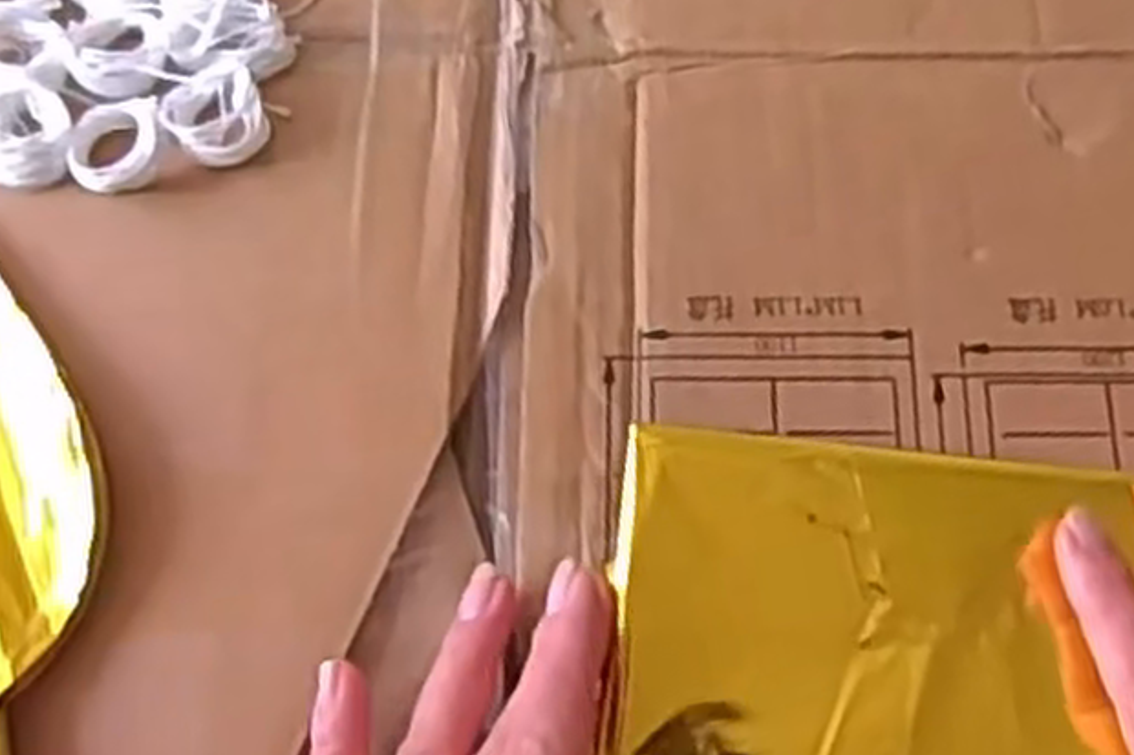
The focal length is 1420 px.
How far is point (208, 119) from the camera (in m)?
0.39
